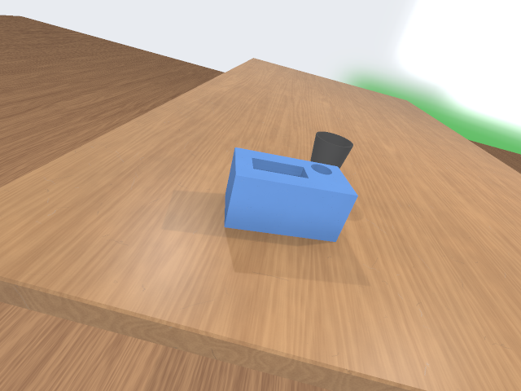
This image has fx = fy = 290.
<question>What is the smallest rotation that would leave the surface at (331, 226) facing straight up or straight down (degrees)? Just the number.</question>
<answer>90</answer>
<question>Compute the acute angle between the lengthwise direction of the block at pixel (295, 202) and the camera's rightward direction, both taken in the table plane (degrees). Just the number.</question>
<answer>5</answer>
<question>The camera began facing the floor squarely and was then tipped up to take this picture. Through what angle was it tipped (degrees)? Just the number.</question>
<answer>60</answer>
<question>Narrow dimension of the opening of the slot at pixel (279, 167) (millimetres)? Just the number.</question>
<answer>28</answer>
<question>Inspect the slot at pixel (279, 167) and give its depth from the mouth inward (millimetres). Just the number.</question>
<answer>12</answer>
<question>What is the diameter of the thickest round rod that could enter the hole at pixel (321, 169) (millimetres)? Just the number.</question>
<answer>26</answer>
